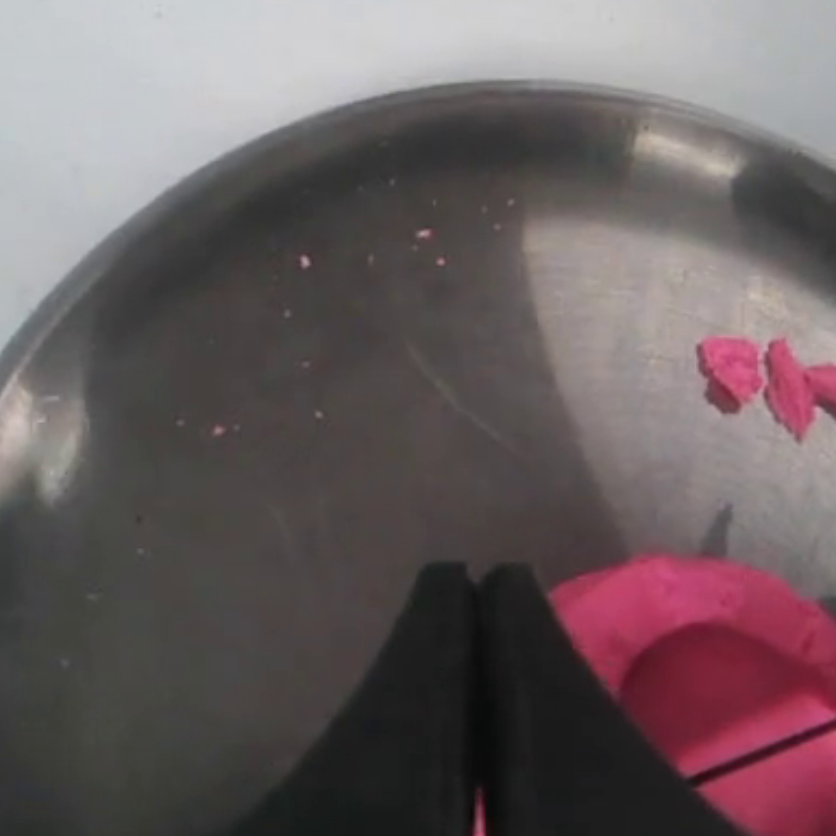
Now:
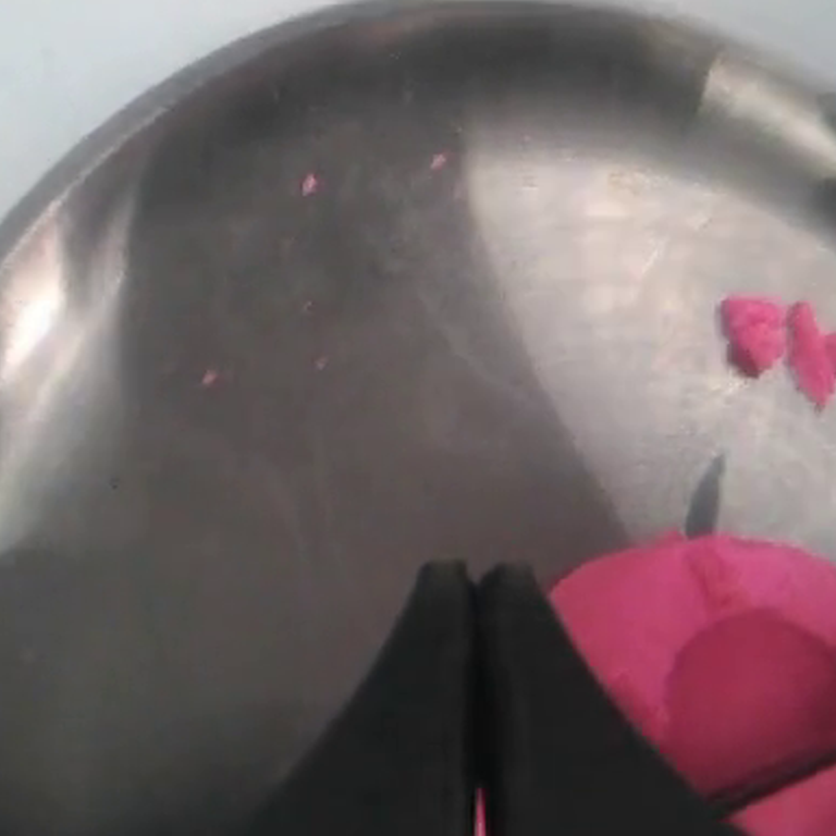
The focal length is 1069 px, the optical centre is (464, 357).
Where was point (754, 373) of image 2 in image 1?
[732, 407]
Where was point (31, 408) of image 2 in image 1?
[63, 461]
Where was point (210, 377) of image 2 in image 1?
[218, 430]
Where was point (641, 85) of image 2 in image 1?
[611, 155]
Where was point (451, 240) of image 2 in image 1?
[437, 302]
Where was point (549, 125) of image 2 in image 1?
[527, 195]
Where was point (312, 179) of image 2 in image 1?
[306, 257]
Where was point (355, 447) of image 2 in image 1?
[351, 486]
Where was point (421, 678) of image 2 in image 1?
on the gripper
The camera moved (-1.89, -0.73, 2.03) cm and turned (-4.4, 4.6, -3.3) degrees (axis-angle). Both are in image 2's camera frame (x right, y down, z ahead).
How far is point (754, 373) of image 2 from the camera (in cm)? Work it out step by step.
Match in image 1: (732, 407)
Lens distortion: small
Corrected for the turn = (732, 407) rotated by (4.4, -4.6, 3.3) degrees = (641, 337)
Disparity in x = 641 - 754 = -113 px
Pixels from centre = 641 - 464 = 177 px
Depth = (focal length * move right - pixels from centre * move ahead) / disparity = (1069 * (-1.89) - 177 * 2.03) / (-113) = (-2020.41 - 359.31) / (-113) = -2379.72 / (-113) = 21.1 cm
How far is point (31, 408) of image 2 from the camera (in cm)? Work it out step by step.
Match in image 1: (63, 461)
Lens distortion: small
Corrected for the turn = (63, 461) rotated by (4.4, -4.6, 3.3) degrees = (-40, 354)
Disparity in x = -40 - 31 = -71 px
Pixels from centre = -40 - 464 = -504 px
Depth = (focal length * move right - pixels from centre * move ahead) / disparity = (1069 * (-1.89) - (-504) * 2.03) / (-71) = (-2020.41 - (-1023.12)) / (-71) = -997.29 / (-71) = 14.0 cm
